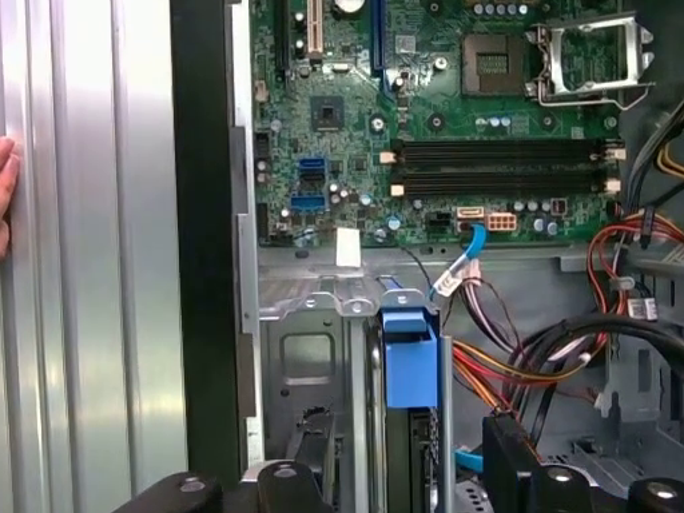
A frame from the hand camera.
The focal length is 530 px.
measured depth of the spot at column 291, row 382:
14.4 inches
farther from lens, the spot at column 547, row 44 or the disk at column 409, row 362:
the spot at column 547, row 44
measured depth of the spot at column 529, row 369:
12.1 inches
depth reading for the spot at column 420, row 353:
8.3 inches
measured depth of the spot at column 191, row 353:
7.6 inches
